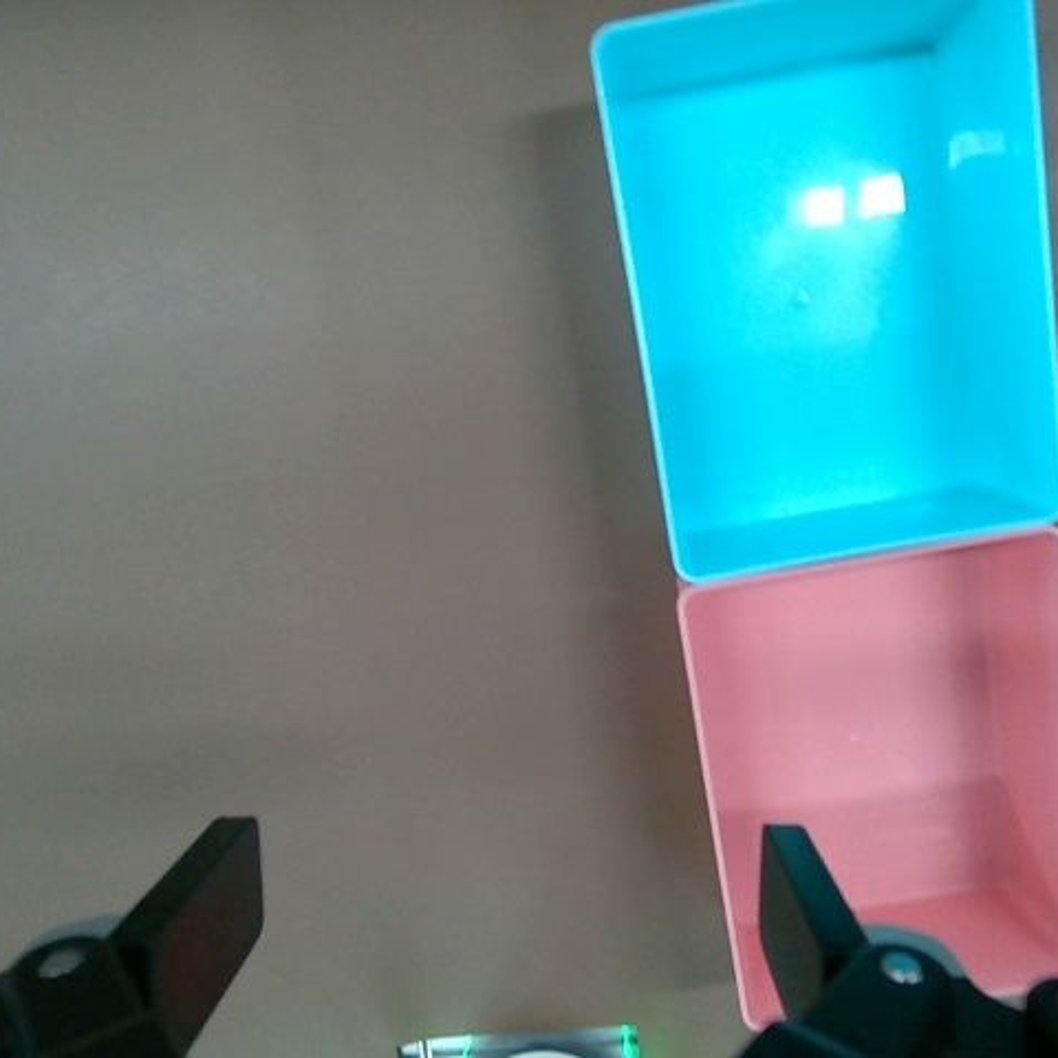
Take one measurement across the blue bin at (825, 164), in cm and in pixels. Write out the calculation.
Actual span: about 25.2 cm
Edge pixels: (636, 304), (1047, 236)
Span in the image = sqrt((1047 - 636)^2 + (304 - 236)^2) = 417 px
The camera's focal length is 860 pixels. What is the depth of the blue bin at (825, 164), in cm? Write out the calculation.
Depth = focal length * actual span / span in the image = 860 * 25.2 / 417 = 52.0 cm
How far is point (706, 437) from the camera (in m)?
0.61
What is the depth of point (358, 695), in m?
0.64
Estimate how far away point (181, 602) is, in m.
0.63
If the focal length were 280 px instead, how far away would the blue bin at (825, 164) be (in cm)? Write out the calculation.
Depth = focal length * actual span / span in the image = 280 * 25.2 / 417 = 16.9 cm
